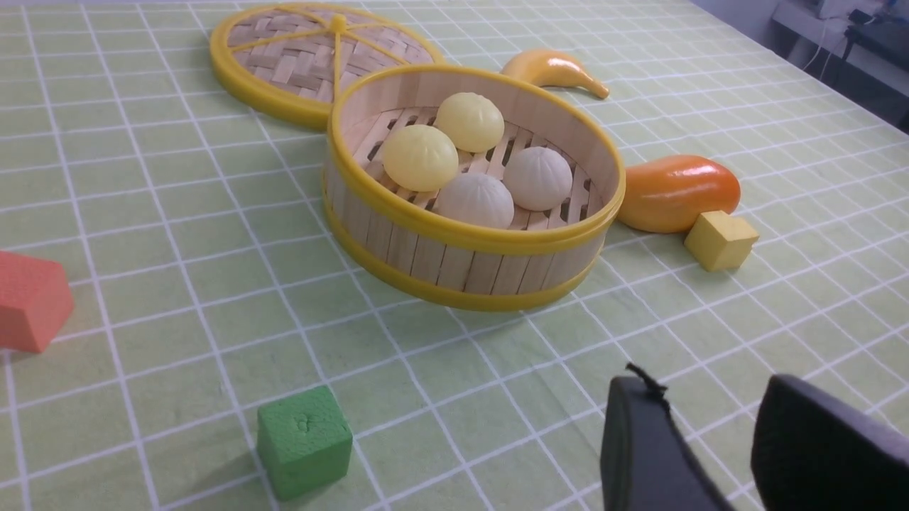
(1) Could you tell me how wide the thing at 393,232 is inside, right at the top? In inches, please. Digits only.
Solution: 8.4
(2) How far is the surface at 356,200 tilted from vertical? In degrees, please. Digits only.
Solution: 4
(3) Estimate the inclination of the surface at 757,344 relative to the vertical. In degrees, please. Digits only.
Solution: 90
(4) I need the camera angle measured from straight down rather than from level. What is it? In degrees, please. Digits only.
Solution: 50
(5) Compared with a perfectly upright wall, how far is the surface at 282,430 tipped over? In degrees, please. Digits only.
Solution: 89
